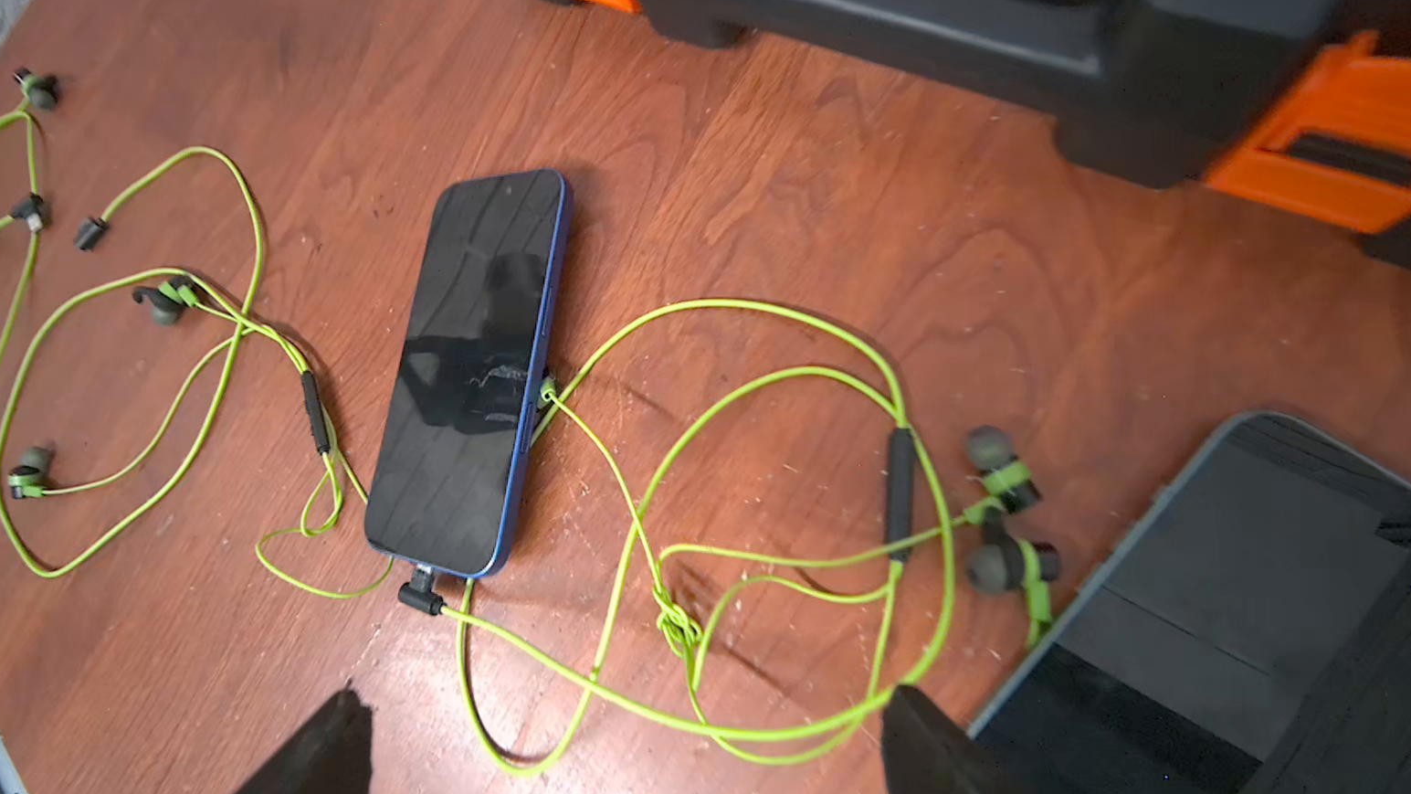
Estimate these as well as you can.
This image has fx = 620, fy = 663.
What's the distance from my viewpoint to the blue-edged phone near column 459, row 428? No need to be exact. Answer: 0.23 m
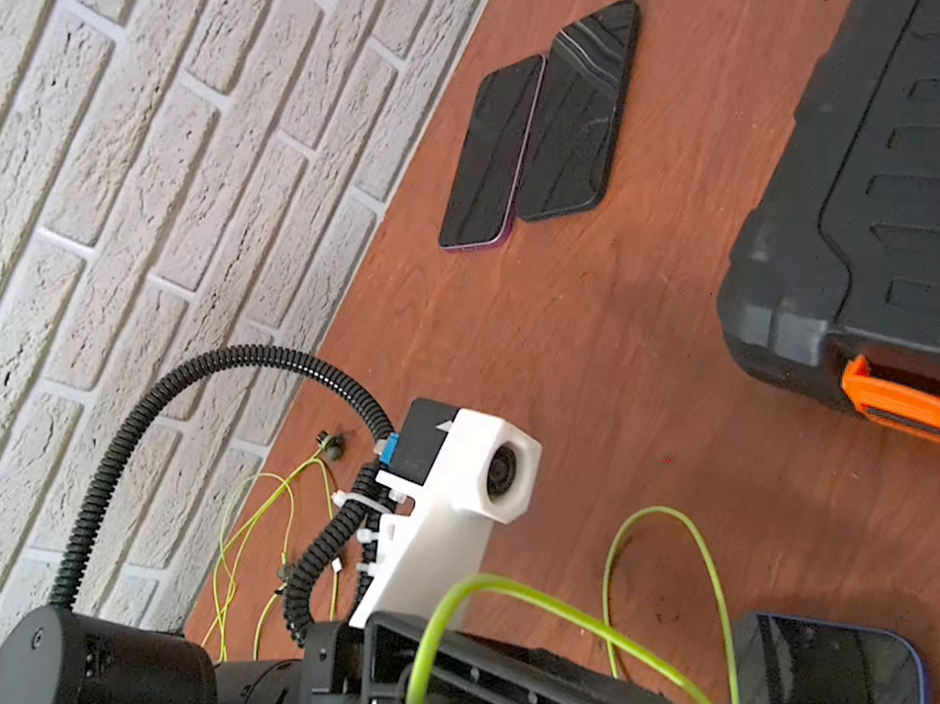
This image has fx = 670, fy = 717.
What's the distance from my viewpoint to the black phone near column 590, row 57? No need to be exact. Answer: 0.46 m
